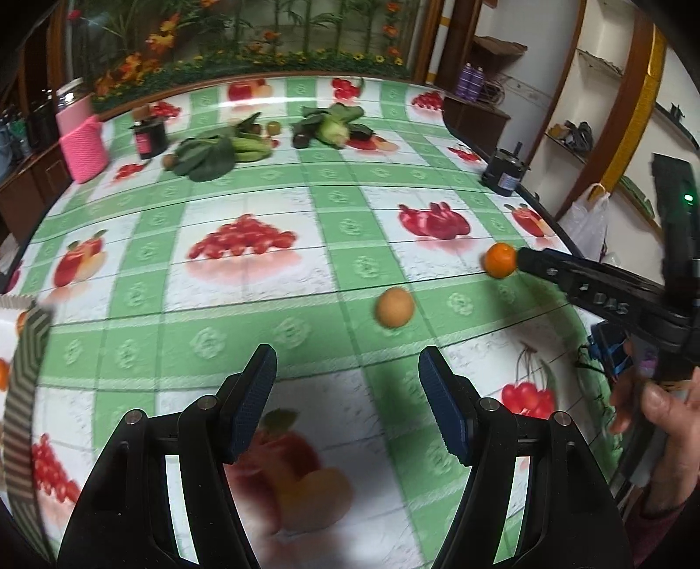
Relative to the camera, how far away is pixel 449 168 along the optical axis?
377 millimetres

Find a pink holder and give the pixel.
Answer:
[85,146]

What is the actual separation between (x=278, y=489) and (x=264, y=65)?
135.0 centimetres

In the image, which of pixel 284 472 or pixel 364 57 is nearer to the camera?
pixel 284 472

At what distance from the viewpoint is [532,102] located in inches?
39.49

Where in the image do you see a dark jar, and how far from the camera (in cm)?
(151,138), 28.7 cm

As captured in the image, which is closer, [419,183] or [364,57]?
[419,183]

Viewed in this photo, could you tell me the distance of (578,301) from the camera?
0.354 ft

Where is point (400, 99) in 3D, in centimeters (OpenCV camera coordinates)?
(11.7, -40.7, 47.7)

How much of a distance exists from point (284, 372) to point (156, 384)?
89 millimetres

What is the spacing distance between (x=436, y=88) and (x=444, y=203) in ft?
4.702

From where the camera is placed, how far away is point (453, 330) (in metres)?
0.193

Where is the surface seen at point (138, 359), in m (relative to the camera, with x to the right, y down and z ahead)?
(-0.145, 0.051, 0.142)

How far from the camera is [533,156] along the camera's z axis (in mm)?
968

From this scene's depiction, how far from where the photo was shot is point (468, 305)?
209 millimetres

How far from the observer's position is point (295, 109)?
0.436 meters

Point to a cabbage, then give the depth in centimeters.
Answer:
[332, 127], 33.7 centimeters

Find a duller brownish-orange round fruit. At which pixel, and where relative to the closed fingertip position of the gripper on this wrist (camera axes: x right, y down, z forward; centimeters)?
(393, 306), offset (3.1, -2.1, 4.5)

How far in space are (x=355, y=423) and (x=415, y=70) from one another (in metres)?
1.540

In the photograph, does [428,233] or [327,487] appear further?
[428,233]

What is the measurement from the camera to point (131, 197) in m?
0.246
